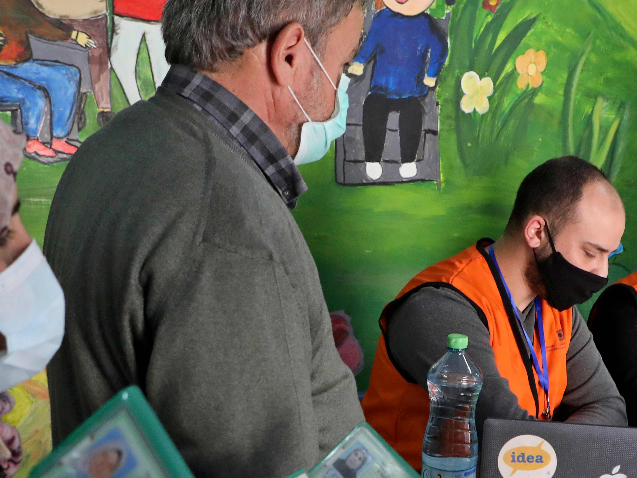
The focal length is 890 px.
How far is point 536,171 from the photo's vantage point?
232 centimetres

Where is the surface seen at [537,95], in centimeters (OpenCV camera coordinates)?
(81, -52, 330)

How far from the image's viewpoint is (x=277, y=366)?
1092 mm

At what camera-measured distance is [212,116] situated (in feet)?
4.12

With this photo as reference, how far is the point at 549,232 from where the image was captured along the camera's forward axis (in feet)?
7.37

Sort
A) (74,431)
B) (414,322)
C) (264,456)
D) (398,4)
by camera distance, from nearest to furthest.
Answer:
(74,431)
(264,456)
(414,322)
(398,4)

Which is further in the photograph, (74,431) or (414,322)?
(414,322)

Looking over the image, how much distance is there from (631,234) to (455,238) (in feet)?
2.76

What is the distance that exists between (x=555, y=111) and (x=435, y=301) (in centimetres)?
147

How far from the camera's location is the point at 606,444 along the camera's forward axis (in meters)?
1.38

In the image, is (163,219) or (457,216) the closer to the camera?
(163,219)

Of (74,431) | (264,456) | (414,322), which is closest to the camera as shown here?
(74,431)

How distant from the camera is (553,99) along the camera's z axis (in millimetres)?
3334

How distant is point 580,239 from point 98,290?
1.40 m

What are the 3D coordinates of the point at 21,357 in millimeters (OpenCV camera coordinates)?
(-291, 118, 889)

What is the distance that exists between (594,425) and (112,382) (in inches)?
30.8

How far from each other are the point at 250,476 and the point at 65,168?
69 centimetres

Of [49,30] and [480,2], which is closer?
[49,30]

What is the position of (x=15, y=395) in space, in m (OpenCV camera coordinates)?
(-0.82, 0.43, 2.45)

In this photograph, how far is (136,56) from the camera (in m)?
2.62

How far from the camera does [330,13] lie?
4.51 ft

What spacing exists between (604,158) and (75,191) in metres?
2.65

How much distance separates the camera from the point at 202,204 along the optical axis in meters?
1.12
